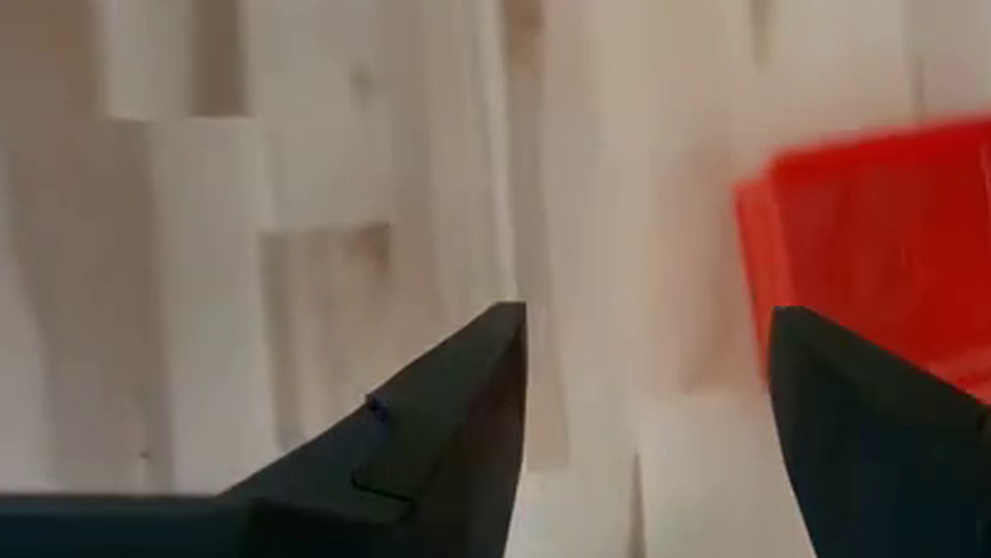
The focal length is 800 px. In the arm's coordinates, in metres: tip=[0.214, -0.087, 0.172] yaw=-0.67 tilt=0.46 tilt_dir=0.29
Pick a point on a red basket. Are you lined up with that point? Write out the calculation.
Red basket: pixel (945, 233)
Where the gripper would land: (482, 268)
Offset right in the picture ~ 0.194 m
Offset up in the picture ~ 0.012 m
Picture right, in the arm's axes = (cos(yaw), sin(yaw)) = (cos(-0.67), sin(-0.67)) = (0.784, -0.621)
Picture up, in the arm's axes = (-sin(yaw), cos(yaw)) = (0.621, 0.784)
Move = offset right * picture right + offset up * picture up = 0.194 * (0.784, -0.621) + 0.012 * (0.621, 0.784) = (0.160, -0.111) m
New position = tip + move = (0.214, -0.087) + (0.160, -0.111) = (0.374, -0.198) m
Distance to move = sqrt(0.160**2 + (-0.111)**2) = 0.195 m
Lined up (within 0.02 m)? 0.195 >= 0.02, so no
